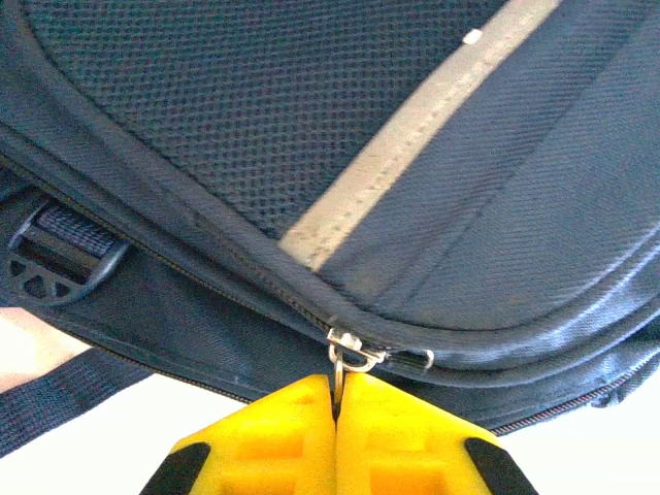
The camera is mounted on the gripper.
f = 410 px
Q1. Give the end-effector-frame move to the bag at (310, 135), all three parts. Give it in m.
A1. left 0.006 metres, up 0.054 metres, forward 0.028 metres

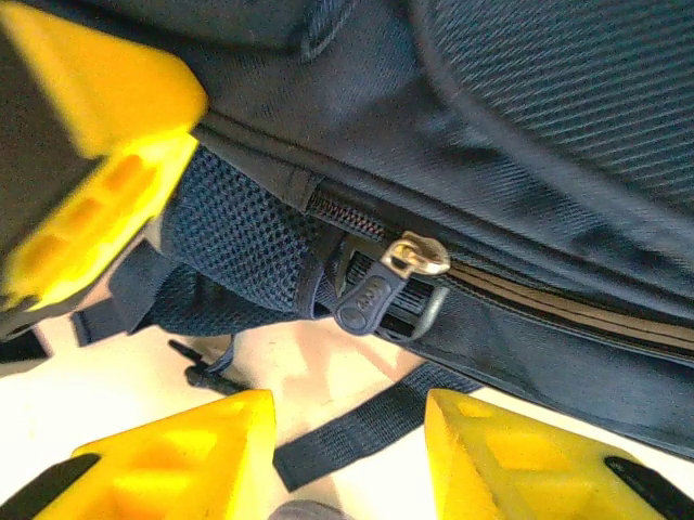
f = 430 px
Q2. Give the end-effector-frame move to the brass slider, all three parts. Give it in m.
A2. right 0.017 metres, up 0.024 metres, forward 0.028 metres

